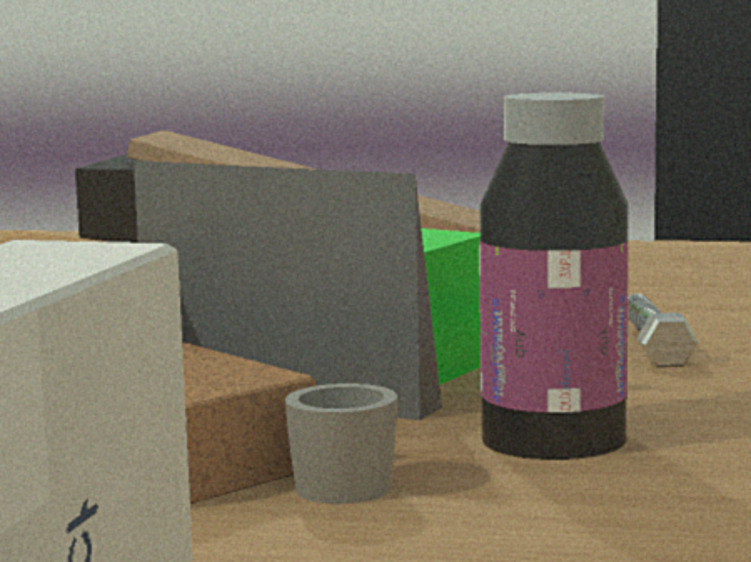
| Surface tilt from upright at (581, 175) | 25 degrees |
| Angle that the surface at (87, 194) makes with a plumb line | 0 degrees |
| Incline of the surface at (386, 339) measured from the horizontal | 90 degrees |
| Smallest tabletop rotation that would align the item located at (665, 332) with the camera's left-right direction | 88 degrees |
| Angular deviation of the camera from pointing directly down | 79 degrees |
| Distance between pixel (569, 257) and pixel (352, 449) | 0.086 meters |
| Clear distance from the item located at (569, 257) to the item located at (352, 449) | 0.040 meters |
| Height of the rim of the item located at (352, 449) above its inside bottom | 0.020 meters |
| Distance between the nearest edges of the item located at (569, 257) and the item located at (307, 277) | 0.026 meters |
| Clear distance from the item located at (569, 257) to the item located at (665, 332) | 0.075 meters |
